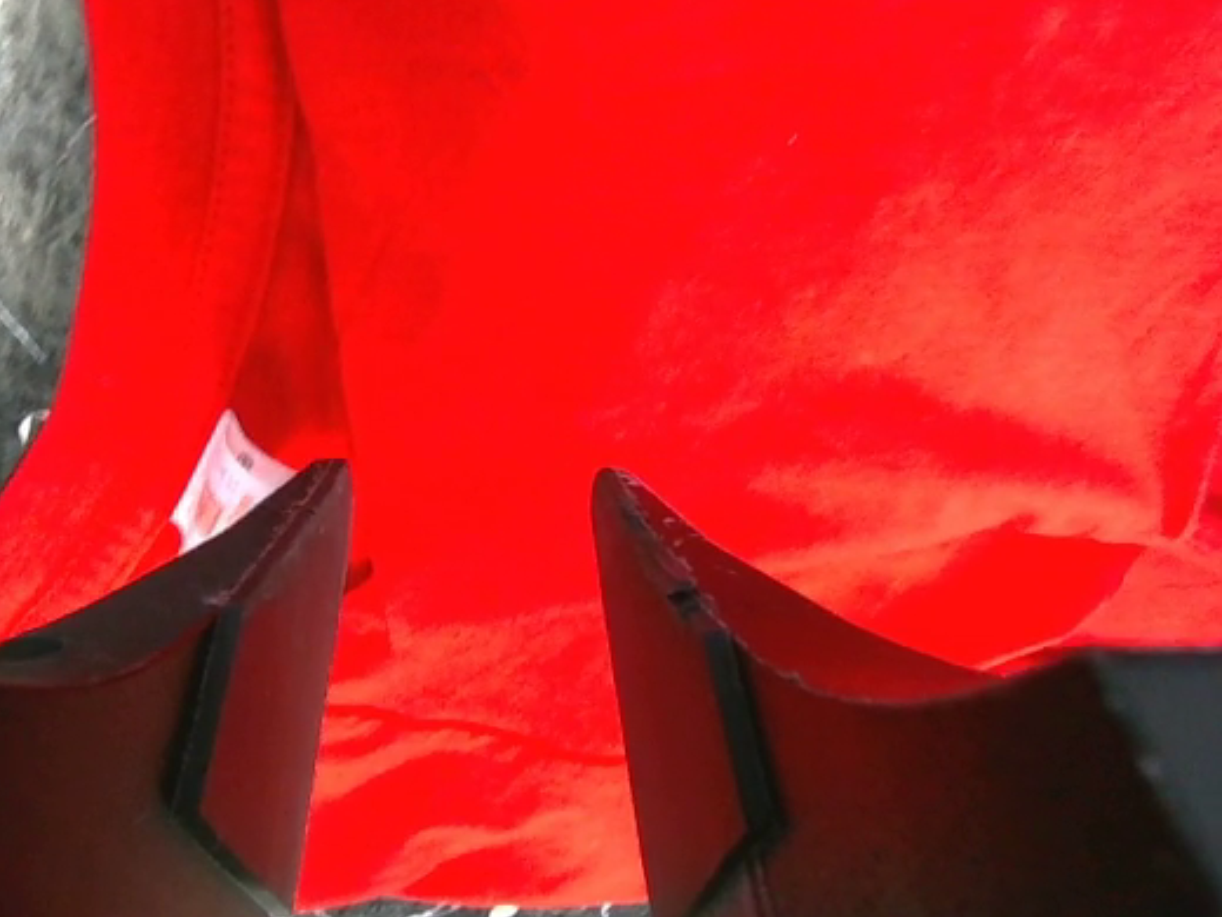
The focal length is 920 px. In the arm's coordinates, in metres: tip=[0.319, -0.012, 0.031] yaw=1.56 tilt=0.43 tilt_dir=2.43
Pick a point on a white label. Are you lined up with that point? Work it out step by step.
White label: at (236, 476)
Spot straight below the gripper: (456, 458)
Error right in the image ≈ -0.037 m
Error up in the image ≈ 0.000 m
Image right, in the arm's axes = (cos(yaw), sin(yaw)) = (cos(1.56), sin(1.56)) = (0.011, 1.000)
Image up, in the arm's axes = (-sin(yaw), cos(yaw)) = (-1.000, 0.011)
Move = error right × image right + error up × image up = -0.037 × (0.011, 1.000) + 0.000 × (-1.000, 0.011) = (0.000, -0.037) m
New position = tip + move = (0.319, -0.012) + (0.000, -0.037) = (0.319, -0.049) m
Length of the move = √(0.000² + (-0.037)²) = 0.037 m
Lined up (within 0.02 m)? 0.037 ≥ 0.02, so no
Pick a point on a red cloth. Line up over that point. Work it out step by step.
Red cloth: at (529, 165)
Spot straight below the gripper: (456, 458)
Error right in the image ≈ 0.009 m
Error up in the image ≈ 0.052 m
Image right, in the arm's axes = (cos(yaw), sin(yaw)) = (cos(1.56), sin(1.56)) = (0.011, 1.000)
Image up, in the arm's axes = (-sin(yaw), cos(yaw)) = (-1.000, 0.011)
Move = error right × image right + error up × image up = 0.009 × (0.011, 1.000) + 0.052 × (-1.000, 0.011) = (-0.052, 0.010) m
New position = tip + move = (0.319, -0.012) + (-0.052, 0.010) = (0.267, -0.002) m
Length of the move = √((-0.052)² + 0.010²) = 0.053 m
Lined up already (within 0.02 m)? 0.053 ≥ 0.02, so no
